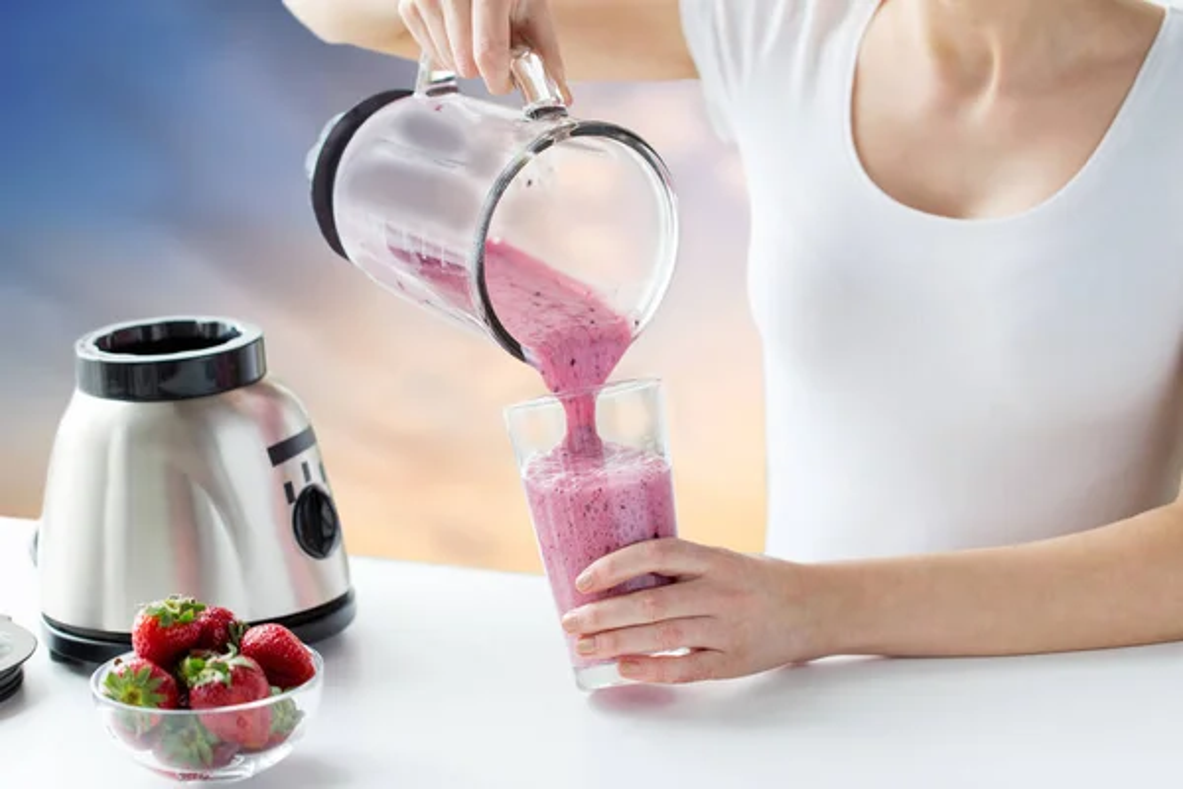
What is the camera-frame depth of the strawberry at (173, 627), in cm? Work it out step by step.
Opposite edges: (132, 627), (203, 627)
Actual size across the view ≈ 3.3 cm
Size in the image = 203 - 132 = 71 px
Focal length ≈ 2980 px
Distance from the camera = focal length · actual size / size in the image = 2980 · 3.3 / 71 = 138.5 cm
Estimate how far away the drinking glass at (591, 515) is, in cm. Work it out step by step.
Opposite edges: (565, 395), (626, 684)
Actual size across the view ≈ 14.2 cm
Size in the image = √((626 - 565)² + (684 - 395)²) = 295 px
Distance from the camera = focal length · actual size / size in the image = 2980 · 14.2 / 295 = 143.4 cm
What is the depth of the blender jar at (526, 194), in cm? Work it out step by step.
Opposite edges: (311, 205), (677, 205)
Actual size across the view ≈ 18.2 cm
Size in the image = 677 - 311 = 366 px
Distance from the camera = focal length · actual size / size in the image = 2980 · 18.2 / 366 = 148.2 cm
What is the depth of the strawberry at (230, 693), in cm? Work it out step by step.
Opposite edges: (232, 652), (232, 745)
Actual size across the view ≈ 4.2 cm
Size in the image = 745 - 652 = 93 px
Distance from the camera = focal length · actual size / size in the image = 2980 · 4.2 / 93 = 134.6 cm
